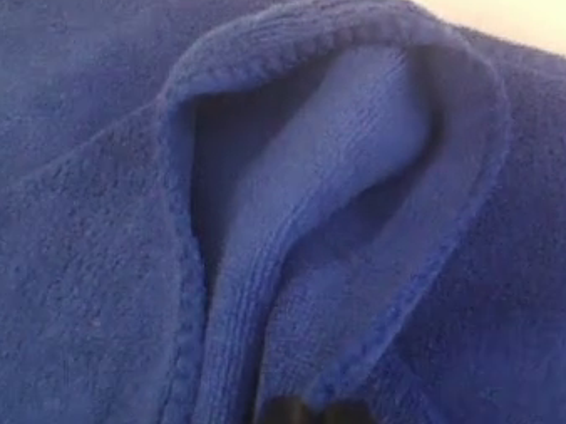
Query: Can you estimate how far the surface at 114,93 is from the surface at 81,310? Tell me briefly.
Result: It comes to 55 mm.
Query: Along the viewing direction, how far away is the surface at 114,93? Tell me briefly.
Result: About 205 mm from the camera.
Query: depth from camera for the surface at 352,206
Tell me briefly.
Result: Roughly 173 mm from the viewpoint.
